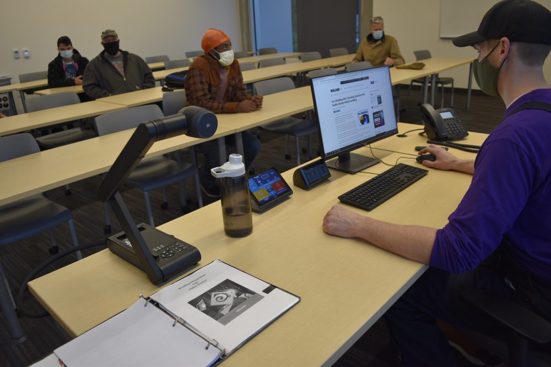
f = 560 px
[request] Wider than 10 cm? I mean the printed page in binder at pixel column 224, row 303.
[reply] Yes
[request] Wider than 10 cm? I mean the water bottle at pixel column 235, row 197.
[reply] No
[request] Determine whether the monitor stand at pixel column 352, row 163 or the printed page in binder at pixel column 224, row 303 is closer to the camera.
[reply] printed page in binder
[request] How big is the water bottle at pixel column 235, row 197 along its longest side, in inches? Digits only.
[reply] 10.0
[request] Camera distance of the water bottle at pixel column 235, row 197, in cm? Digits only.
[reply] 169.7
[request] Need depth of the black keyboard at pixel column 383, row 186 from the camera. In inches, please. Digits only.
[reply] 78.5
